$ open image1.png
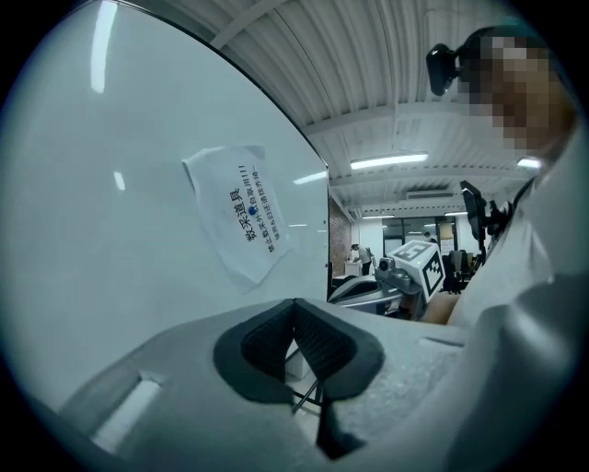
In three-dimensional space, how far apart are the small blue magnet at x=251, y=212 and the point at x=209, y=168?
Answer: 128 mm
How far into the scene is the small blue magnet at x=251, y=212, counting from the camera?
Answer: 306 mm
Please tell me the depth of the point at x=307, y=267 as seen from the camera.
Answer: 521 mm
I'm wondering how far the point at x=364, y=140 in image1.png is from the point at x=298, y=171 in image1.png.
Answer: 2205 mm
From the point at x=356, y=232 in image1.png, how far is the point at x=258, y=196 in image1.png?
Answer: 4754 mm
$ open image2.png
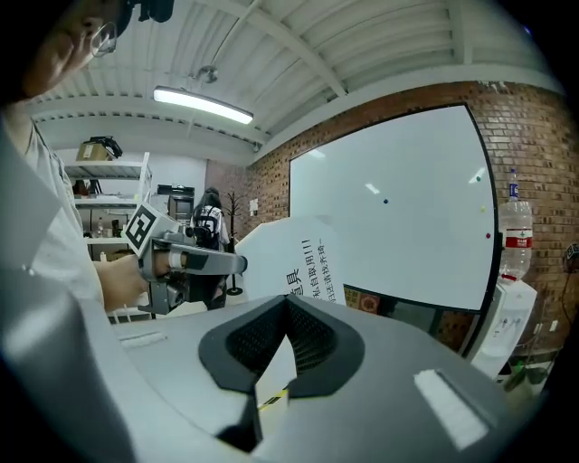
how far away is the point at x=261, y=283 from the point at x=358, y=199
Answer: 664 mm
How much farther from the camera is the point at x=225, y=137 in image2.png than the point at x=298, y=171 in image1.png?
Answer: 1678 mm
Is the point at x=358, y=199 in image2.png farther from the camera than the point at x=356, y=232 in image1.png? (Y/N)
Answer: N
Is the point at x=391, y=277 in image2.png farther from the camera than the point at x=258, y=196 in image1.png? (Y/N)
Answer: Y
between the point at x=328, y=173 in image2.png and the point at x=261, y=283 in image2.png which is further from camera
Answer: the point at x=328, y=173 in image2.png
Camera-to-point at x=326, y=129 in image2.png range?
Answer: 1407 mm
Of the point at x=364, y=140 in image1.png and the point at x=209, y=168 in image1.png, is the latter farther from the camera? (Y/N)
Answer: N
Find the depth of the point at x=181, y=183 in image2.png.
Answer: 4146 mm
